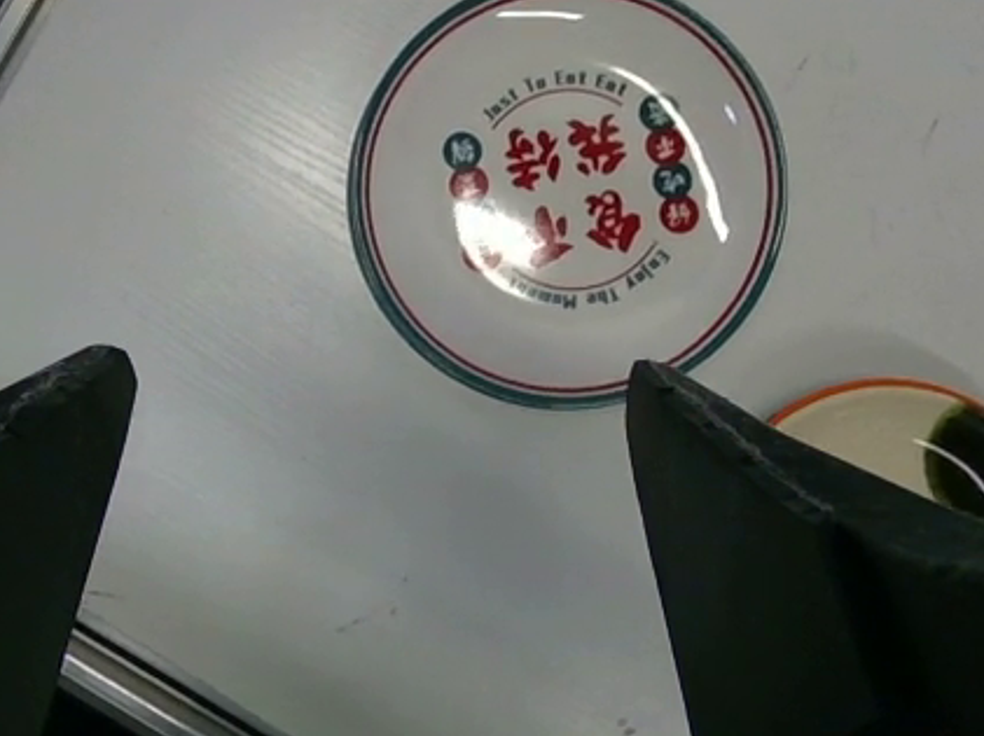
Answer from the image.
Input: Report fingertip-to-cream plate at (936, 452) range. A rough figure will do.
Output: about 34 cm
Input: What's the sideways correction so the jaws line up with the white plate at (566, 188)? A rough figure will do.
Output: right: 7 cm
Input: Forward distance along the gripper's axis, fingertips to the white plate at (566, 188)? A rough figure will do.
Output: about 19 cm
